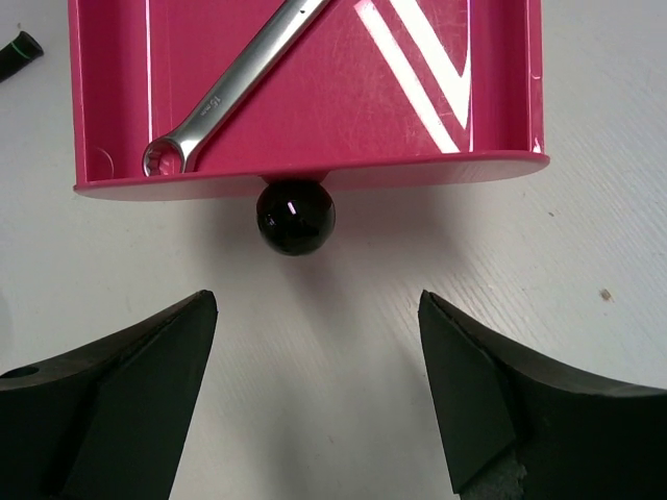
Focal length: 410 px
The real width of the round black knob seen at (295, 208) is roughly 29 millimeters.
